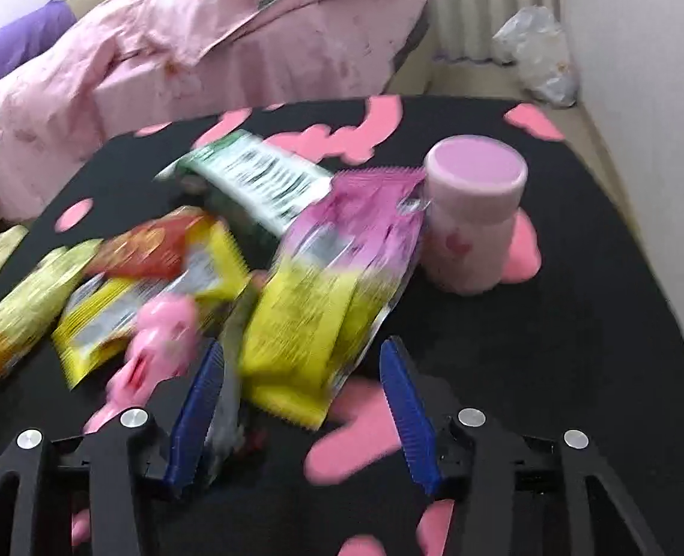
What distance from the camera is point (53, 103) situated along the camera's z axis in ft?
1.559

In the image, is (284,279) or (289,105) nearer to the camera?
(284,279)

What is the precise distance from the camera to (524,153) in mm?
279

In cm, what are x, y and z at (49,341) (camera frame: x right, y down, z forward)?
(-19.2, 4.7, 18.8)

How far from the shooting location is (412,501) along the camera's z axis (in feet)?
0.416

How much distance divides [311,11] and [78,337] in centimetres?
52.7

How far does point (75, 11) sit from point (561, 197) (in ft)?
8.868

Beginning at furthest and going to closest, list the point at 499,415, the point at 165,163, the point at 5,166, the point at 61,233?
the point at 5,166 → the point at 165,163 → the point at 61,233 → the point at 499,415

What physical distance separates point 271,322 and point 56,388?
0.146 metres

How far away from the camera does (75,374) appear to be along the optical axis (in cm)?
16.1

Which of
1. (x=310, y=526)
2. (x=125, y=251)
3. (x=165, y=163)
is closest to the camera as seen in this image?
(x=310, y=526)

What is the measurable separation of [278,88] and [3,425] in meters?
0.484

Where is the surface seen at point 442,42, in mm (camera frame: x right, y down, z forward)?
(613, -1322, 1759)

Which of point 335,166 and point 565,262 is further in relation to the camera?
point 335,166

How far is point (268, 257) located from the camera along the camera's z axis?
0.217 m

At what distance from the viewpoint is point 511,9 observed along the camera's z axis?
1466 mm

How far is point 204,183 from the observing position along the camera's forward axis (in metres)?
0.230

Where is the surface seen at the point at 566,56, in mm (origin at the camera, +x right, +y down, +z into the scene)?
(1019, -927, 1188)

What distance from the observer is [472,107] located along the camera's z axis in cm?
34.2

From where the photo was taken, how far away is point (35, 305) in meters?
0.180

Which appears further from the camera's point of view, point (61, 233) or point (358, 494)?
point (61, 233)

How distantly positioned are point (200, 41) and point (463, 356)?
43.2 centimetres

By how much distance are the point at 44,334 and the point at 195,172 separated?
158mm
